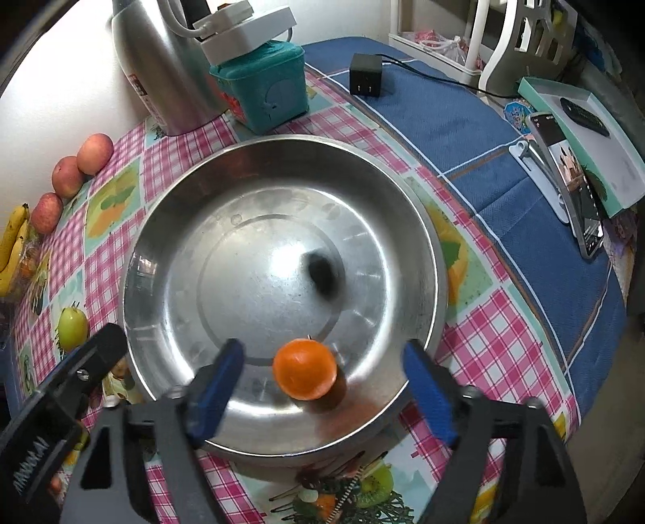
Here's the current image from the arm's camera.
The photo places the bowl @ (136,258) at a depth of 16 cm.
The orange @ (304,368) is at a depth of 13 cm.
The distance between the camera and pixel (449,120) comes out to 22 cm.
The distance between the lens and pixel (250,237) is 19 cm.
